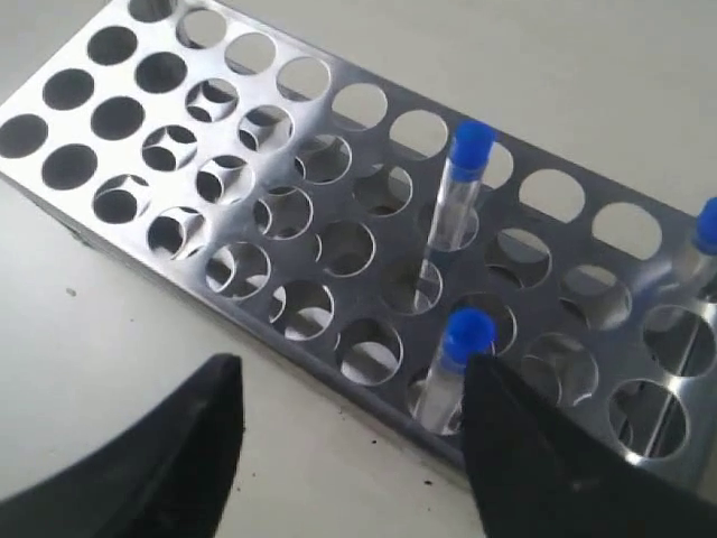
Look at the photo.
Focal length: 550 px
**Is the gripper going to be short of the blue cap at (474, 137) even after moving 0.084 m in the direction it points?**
No.

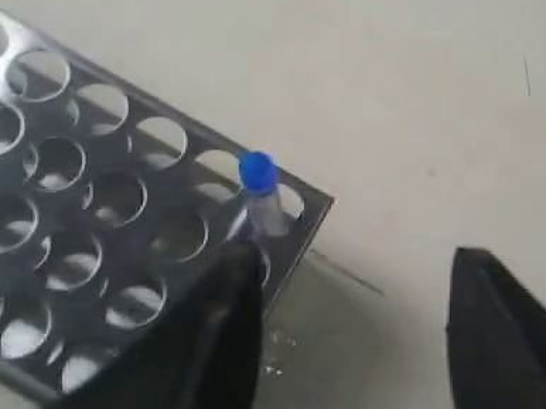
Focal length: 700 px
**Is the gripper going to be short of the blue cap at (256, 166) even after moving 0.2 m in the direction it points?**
No.

